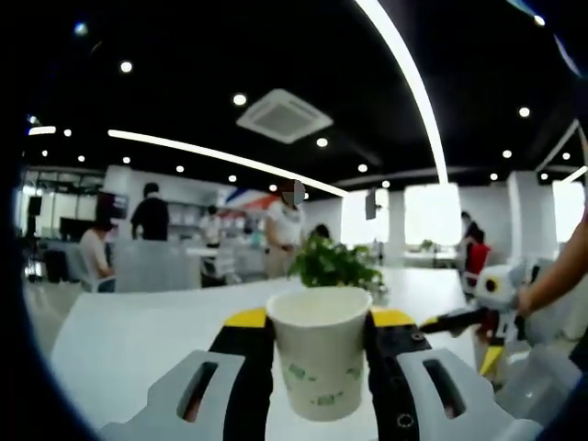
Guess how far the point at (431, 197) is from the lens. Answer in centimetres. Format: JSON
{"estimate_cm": 485}
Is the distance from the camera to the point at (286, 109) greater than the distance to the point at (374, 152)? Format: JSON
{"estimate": false}
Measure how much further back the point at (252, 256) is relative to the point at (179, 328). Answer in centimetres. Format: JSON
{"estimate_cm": 233}
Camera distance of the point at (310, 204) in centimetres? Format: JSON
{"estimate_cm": 725}
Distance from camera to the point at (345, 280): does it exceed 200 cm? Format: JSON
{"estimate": false}
